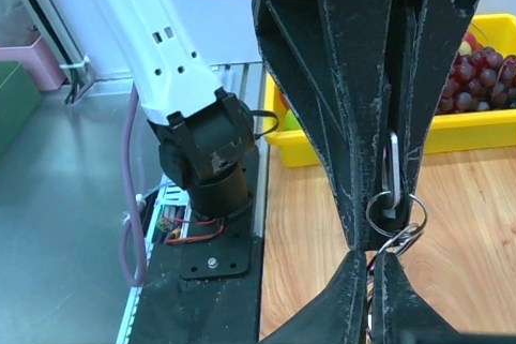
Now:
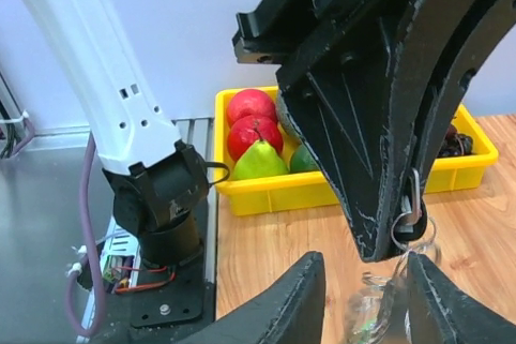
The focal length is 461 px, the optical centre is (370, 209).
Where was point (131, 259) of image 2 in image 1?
[183, 210]
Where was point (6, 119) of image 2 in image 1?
[69, 64]
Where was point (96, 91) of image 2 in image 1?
[129, 35]
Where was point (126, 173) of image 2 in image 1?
[165, 123]
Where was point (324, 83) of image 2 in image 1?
moved
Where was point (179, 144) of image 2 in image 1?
[220, 92]
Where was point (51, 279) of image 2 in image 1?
[112, 225]
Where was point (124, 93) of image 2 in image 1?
[158, 37]
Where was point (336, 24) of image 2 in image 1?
moved
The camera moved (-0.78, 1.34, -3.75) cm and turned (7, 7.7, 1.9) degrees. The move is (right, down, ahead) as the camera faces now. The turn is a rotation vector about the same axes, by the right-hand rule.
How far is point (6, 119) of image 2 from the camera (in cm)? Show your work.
Same point in image 1: (69, 64)
Lens distortion: small
Corrected for the turn = (69, 64) rotated by (-7, -7.7, -1.9) degrees = (-21, 124)
Disparity in x = -21 - 6 = -27 px
Pixels from centre = -21 - 370 = -391 px
Depth = (focal length · move right - pixels from centre · move ahead) / disparity = (461 · (-0.78) - (-391) · (-3.75)) / (-27) = (-359.58 - 1466.25) / (-27) = -1825.83 / (-27) = 67.6 cm
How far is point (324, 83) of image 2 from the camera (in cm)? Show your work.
Same point in image 1: it moved, so can't triangulate
Depth ≈ 17.3 cm
